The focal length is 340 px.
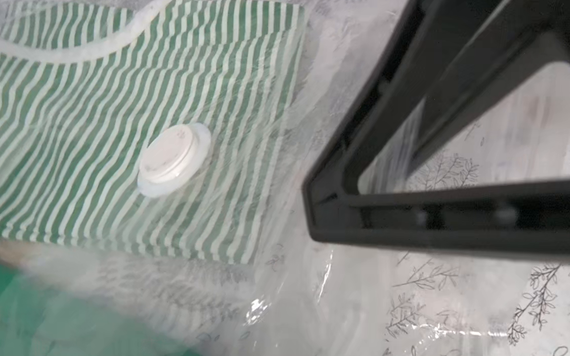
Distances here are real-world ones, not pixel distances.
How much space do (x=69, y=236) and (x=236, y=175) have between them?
109mm

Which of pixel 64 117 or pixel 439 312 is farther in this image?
pixel 64 117

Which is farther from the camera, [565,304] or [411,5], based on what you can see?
[565,304]

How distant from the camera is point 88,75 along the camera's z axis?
0.939 ft

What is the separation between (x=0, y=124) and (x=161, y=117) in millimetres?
128

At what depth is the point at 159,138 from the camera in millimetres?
236

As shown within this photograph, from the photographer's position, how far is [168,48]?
0.940ft

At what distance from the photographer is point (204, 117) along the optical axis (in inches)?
9.62

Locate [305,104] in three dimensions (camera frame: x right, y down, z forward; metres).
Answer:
(0.016, -0.046, 0.234)

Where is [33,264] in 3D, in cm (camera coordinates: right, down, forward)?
(-15.0, 5.0, 22.6)

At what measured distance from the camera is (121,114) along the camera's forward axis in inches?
10.19

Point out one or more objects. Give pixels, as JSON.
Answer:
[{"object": "vacuum bag", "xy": [316, 312]}]

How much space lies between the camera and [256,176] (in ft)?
0.698

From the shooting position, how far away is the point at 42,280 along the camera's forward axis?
21.9 centimetres

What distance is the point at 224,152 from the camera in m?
0.227

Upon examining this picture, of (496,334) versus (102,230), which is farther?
(102,230)

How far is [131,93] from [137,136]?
3.9 centimetres
